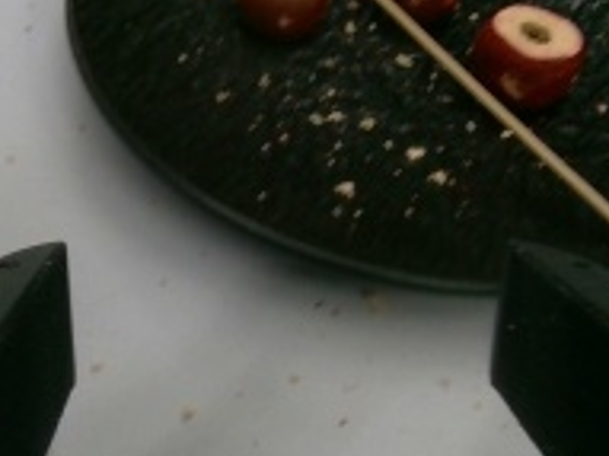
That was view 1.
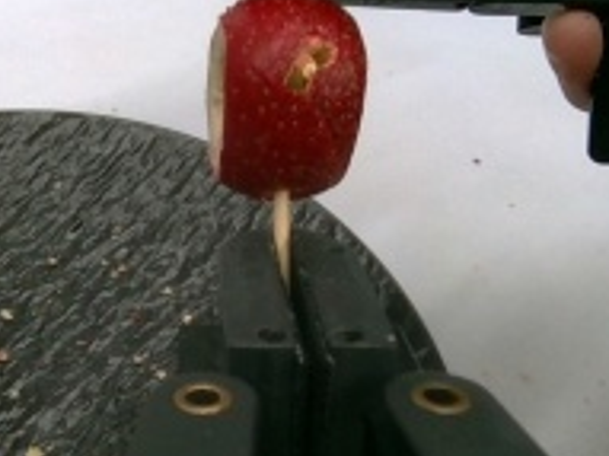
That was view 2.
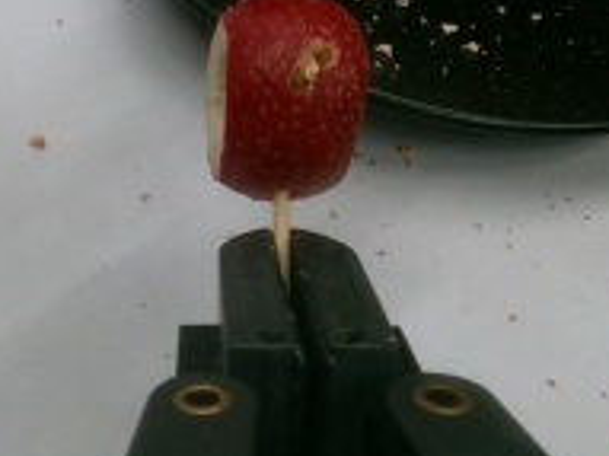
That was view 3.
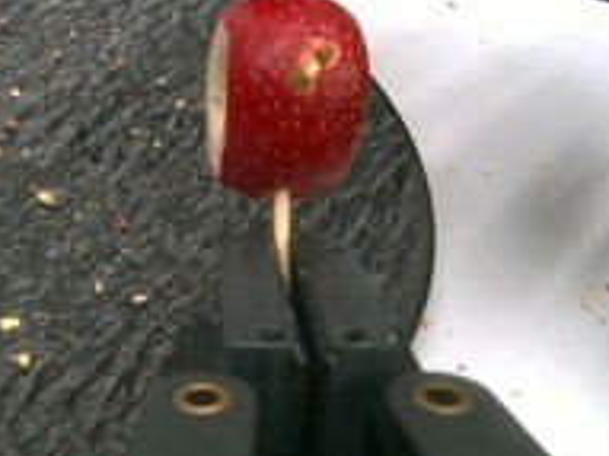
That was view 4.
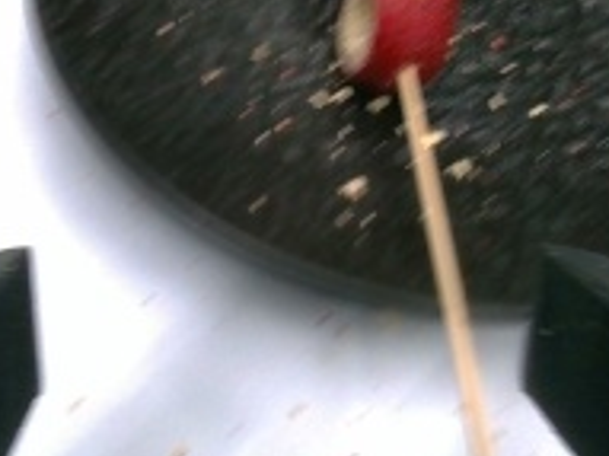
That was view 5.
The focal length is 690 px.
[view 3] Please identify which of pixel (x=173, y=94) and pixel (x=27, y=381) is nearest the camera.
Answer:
Pixel (x=27, y=381) sits closer.
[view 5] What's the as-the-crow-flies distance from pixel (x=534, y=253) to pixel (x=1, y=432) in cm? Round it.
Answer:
Somewhere around 12 cm.
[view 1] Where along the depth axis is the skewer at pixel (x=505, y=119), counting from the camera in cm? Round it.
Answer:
Close to 21 cm.
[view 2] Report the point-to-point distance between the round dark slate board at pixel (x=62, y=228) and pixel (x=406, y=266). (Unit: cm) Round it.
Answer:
About 12 cm apart.
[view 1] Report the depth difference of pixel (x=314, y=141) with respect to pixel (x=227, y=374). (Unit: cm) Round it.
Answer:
Pixel (x=314, y=141) is farther by 3 cm.
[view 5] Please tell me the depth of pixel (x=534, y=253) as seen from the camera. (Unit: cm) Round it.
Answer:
16 cm from the camera.
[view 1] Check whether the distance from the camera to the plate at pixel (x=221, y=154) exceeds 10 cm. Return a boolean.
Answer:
True
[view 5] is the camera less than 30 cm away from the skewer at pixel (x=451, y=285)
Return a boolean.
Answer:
True
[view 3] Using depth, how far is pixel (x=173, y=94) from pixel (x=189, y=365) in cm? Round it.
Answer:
Looks like 12 cm.
